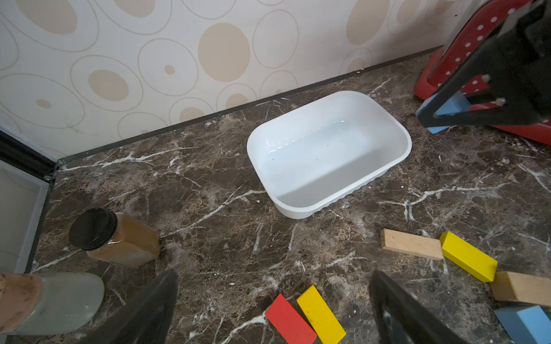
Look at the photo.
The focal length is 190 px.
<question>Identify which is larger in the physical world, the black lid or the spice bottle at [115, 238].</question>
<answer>spice bottle</answer>
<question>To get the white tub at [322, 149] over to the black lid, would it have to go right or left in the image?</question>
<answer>left</answer>
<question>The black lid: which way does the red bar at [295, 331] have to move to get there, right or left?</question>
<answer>left</answer>
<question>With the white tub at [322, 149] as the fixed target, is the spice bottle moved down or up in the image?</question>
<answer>up</answer>
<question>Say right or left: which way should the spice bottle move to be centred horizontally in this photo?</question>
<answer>right</answer>
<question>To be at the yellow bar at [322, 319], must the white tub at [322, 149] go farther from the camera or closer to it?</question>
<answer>closer</answer>
